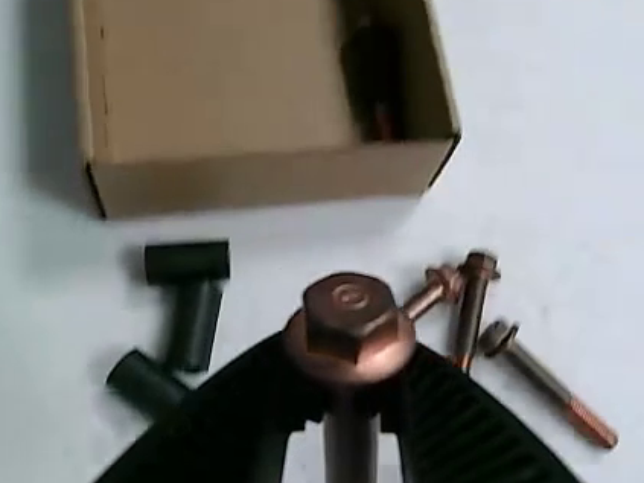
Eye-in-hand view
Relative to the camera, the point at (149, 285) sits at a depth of 12 inches.
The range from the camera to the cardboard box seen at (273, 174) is 11 inches.
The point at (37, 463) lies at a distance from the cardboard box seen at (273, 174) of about 6 inches.
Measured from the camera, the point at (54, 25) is 14 inches away.
